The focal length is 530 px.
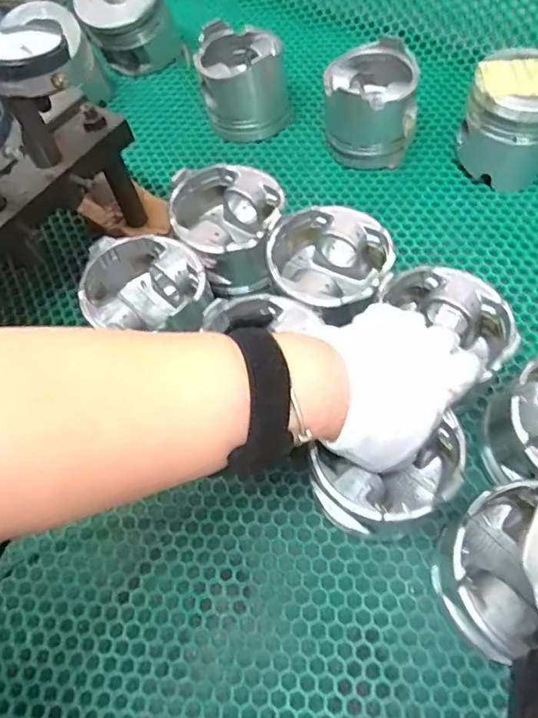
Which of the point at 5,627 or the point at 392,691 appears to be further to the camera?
the point at 5,627

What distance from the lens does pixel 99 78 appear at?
630 mm

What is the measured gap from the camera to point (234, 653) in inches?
14.17

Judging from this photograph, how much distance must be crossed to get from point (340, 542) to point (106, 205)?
1.362 feet

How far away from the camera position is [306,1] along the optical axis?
0.743 m

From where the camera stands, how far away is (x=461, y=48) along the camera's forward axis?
0.662m

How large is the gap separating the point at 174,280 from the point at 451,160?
0.341 metres

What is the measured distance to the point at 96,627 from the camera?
0.379 meters

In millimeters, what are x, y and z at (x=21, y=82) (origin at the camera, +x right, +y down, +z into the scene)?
(-156, -175, 340)

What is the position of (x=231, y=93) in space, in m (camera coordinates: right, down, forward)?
(-0.040, -0.282, 0.563)

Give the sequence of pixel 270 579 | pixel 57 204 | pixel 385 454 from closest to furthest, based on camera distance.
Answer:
pixel 385 454 → pixel 270 579 → pixel 57 204

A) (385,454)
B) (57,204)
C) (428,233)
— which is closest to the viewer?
(385,454)

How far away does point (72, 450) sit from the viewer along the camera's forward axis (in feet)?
0.695

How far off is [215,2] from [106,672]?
890mm

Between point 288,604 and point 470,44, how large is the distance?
67.9 cm

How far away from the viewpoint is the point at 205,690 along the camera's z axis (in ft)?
1.154

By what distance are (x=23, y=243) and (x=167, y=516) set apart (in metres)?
0.253

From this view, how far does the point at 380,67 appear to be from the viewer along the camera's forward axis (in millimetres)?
554

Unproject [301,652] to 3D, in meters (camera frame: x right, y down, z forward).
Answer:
(0.022, 0.198, 0.358)

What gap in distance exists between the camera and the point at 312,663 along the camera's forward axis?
1.162 feet

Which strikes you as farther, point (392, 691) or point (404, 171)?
point (404, 171)

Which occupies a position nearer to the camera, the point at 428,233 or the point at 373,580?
the point at 373,580

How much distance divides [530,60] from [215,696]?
23.47 inches
